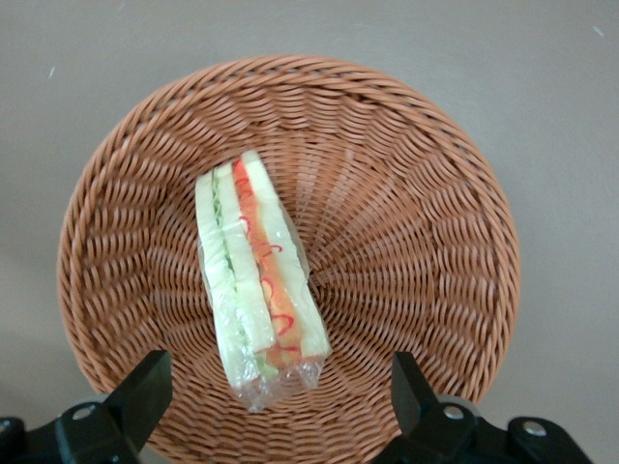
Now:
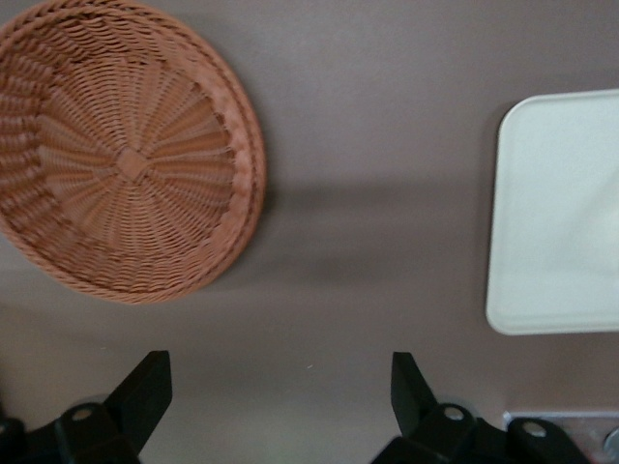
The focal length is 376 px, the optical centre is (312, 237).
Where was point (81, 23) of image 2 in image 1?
[342, 100]
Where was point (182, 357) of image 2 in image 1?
out of view
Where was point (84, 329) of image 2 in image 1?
hidden
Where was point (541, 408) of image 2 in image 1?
out of view
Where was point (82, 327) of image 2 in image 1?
hidden
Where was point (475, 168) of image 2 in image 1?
out of view
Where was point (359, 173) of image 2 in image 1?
[556, 396]
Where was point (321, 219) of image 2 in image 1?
hidden
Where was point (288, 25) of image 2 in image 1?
[566, 201]
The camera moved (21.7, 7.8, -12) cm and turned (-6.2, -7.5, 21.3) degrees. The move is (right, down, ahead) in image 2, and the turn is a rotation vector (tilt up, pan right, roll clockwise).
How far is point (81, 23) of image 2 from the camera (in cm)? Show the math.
Match in image 1: (342, 100)
Lens distortion: small
Corrected for the turn = (342, 100) rotated by (6.2, 7.5, -21.3) degrees = (331, 40)
Parallax in x = 331 - 81 = 250 px
Pixels from centre = 331 - 312 = 19 px
Depth = (focal length * move right - pixels from centre * move ahead) / parallax = (376 * 21.7 - 19 * (-12)) / 250 = (8159.2 - (-228)) / 250 = 8387.2 / 250 = 33.5 cm
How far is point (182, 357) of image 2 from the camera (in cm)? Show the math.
Match in image 1: out of view, so can't triangulate
Depth: about 49.2 cm
